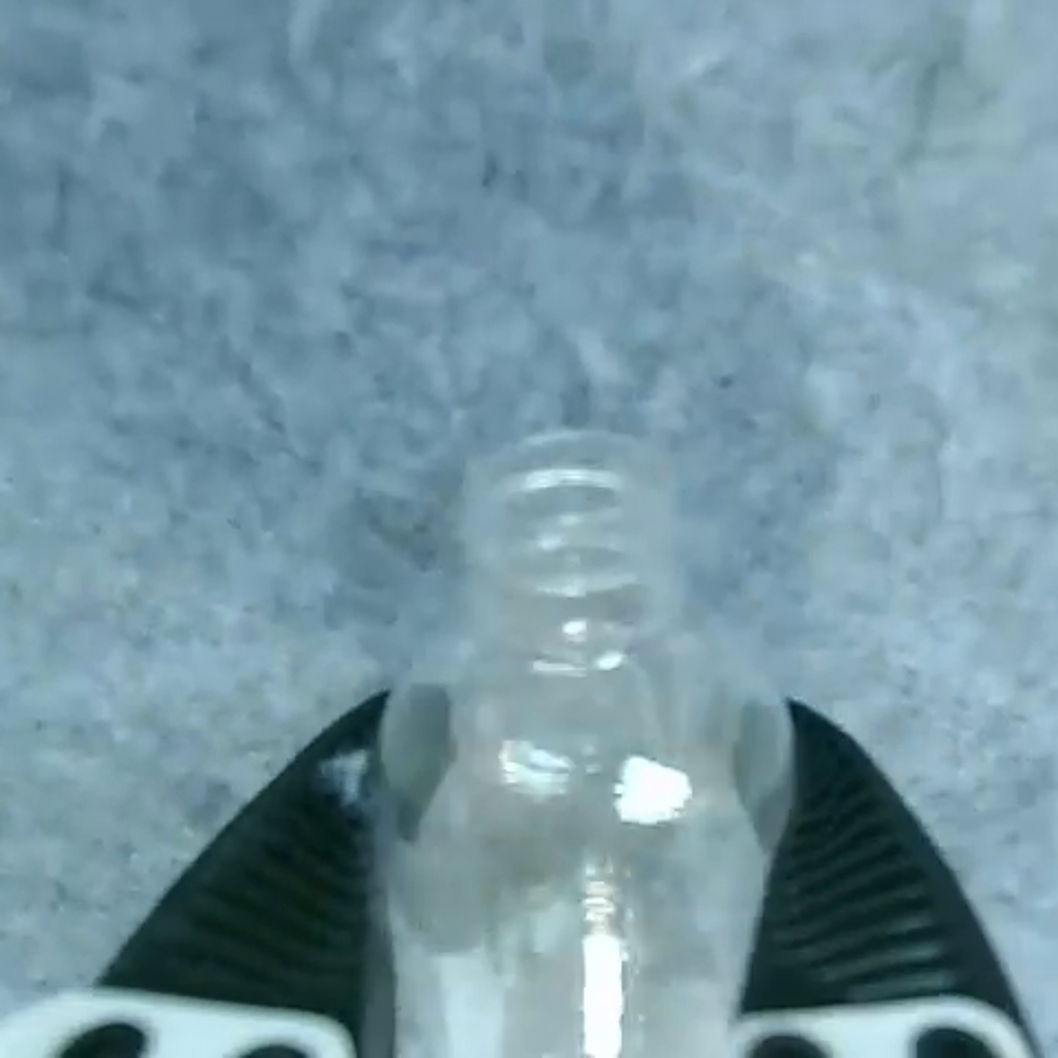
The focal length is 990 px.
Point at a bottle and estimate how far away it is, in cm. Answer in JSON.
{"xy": [558, 770], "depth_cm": 11.4}
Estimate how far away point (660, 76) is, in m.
0.090
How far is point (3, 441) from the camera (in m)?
0.114
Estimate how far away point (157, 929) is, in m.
0.080
